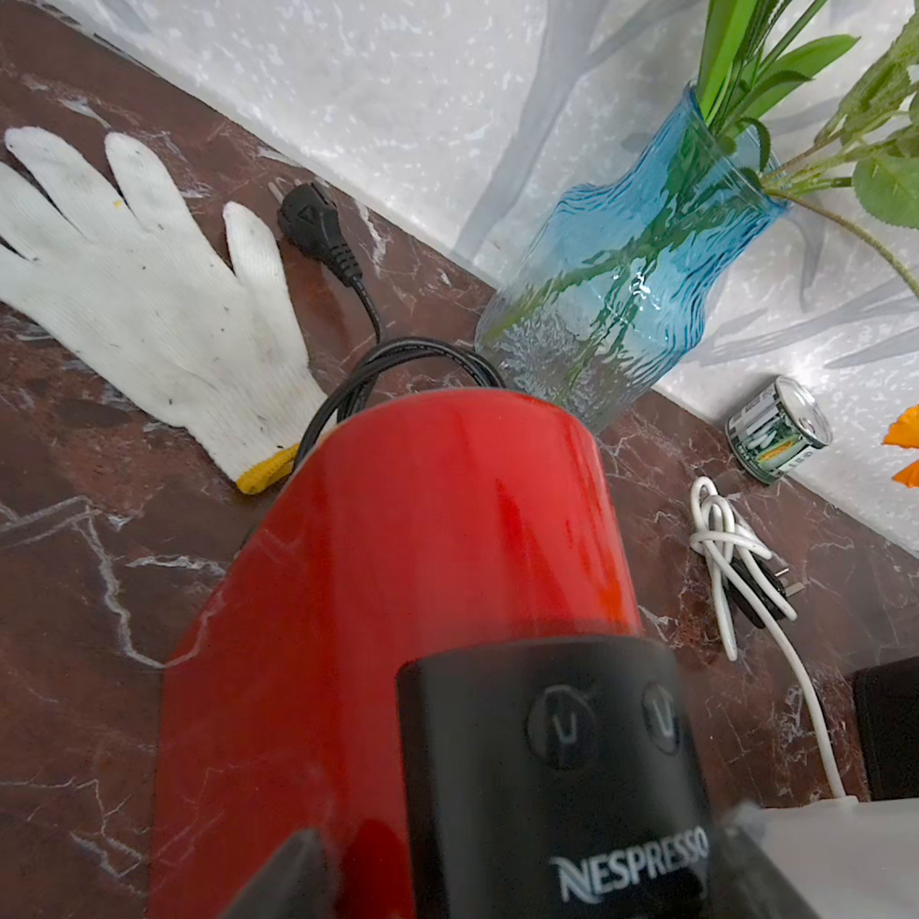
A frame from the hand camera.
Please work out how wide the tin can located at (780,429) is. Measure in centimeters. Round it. From the image, the width of the tin can located at (780,429) is estimated at 9 cm.
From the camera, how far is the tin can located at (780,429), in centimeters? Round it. From where the picture was taken, the tin can located at (780,429) is about 54 cm away.
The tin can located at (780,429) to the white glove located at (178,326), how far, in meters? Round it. The segment joining the tin can located at (780,429) and the white glove located at (178,326) has a length of 0.48 m.
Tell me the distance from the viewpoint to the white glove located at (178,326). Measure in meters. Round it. Looking through the camera, the white glove located at (178,326) is about 0.30 m away.
